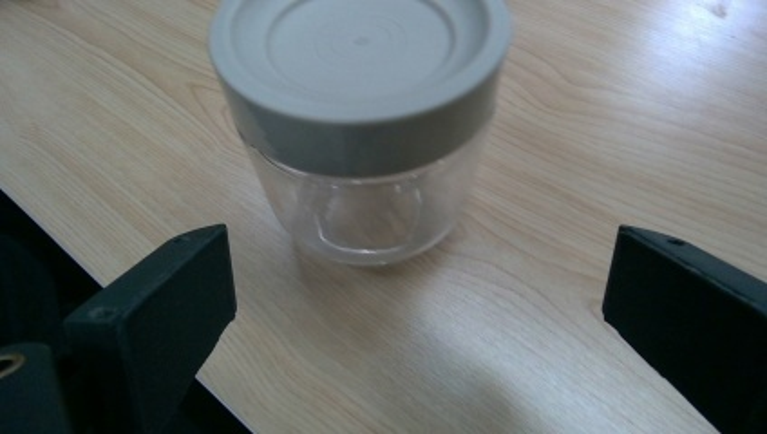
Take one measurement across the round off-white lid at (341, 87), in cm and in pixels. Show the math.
Actual size ≈ 6.2 cm
Endpoints: (225, 87), (491, 87)
Size in the image = 491 - 225 = 266 px
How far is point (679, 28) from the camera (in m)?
0.240
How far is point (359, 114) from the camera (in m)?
0.082
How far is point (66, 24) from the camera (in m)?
0.256
